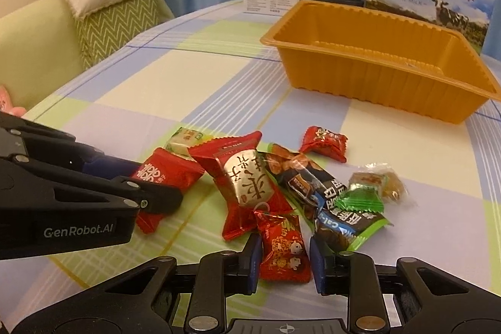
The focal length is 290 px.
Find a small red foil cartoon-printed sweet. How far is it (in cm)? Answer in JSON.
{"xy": [283, 248], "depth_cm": 13.4}
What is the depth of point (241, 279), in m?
0.090
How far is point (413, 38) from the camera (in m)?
0.383
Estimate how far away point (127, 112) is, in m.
0.278
